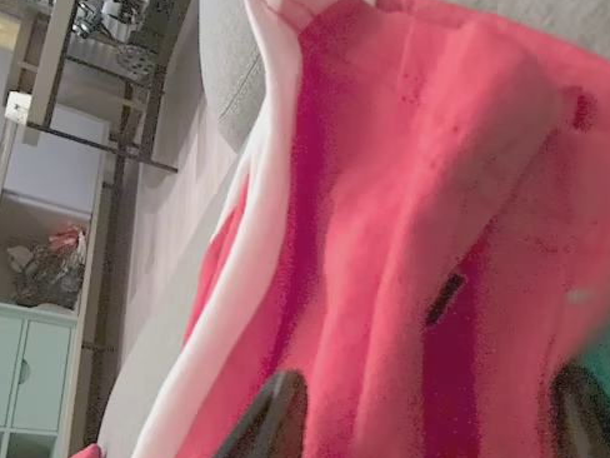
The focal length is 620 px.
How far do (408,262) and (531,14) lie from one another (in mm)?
67

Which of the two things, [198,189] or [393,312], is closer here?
[393,312]

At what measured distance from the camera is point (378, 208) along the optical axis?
0.135 meters

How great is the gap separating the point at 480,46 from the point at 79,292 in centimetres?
262.5

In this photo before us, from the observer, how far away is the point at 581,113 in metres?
0.103

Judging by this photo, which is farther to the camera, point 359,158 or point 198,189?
point 198,189

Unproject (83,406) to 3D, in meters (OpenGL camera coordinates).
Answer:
(-0.782, -0.634, -2.291)

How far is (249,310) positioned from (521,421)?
0.084 metres

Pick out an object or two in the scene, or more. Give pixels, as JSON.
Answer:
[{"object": "red shorts", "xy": [418, 210]}]

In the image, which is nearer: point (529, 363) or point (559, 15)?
point (529, 363)

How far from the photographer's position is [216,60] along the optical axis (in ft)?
1.869

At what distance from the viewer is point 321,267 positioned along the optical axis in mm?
151

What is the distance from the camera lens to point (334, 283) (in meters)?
0.134

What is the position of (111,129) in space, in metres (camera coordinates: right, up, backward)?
(-0.850, 0.429, -3.099)

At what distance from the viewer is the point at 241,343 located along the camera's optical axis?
6.36 inches

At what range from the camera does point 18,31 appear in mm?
3046

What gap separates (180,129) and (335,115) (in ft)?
7.582

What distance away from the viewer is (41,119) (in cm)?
211.8
